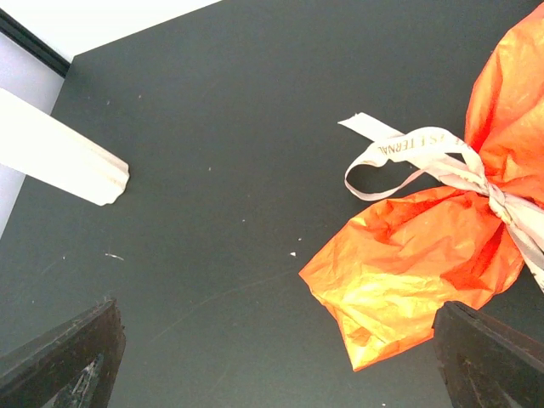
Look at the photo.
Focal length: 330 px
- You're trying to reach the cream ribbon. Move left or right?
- right
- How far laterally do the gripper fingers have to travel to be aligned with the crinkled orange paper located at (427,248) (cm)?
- 11.3 centimetres right
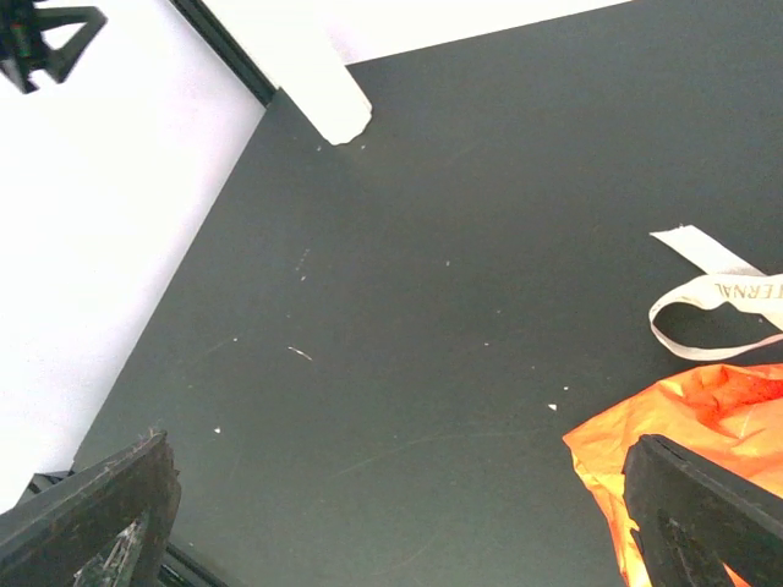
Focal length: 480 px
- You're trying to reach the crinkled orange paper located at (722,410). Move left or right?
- right
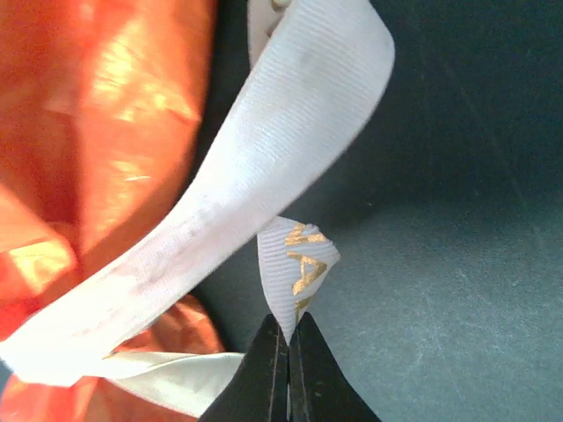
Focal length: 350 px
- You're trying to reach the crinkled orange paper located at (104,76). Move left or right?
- left
